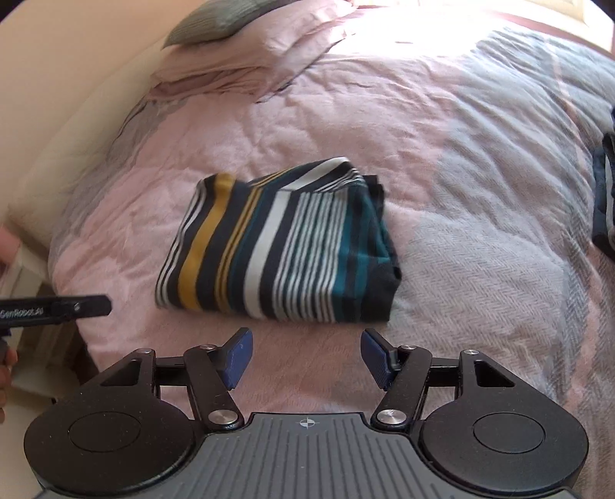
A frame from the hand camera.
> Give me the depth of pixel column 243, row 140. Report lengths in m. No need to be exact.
It's 0.58 m away.
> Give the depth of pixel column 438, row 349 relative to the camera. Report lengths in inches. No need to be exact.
Its depth is about 11 in.
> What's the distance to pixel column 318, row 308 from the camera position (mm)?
That's 306 mm.
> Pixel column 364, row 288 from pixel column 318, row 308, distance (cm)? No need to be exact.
It comes to 5 cm.
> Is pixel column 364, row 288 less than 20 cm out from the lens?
nope
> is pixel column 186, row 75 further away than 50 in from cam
nope
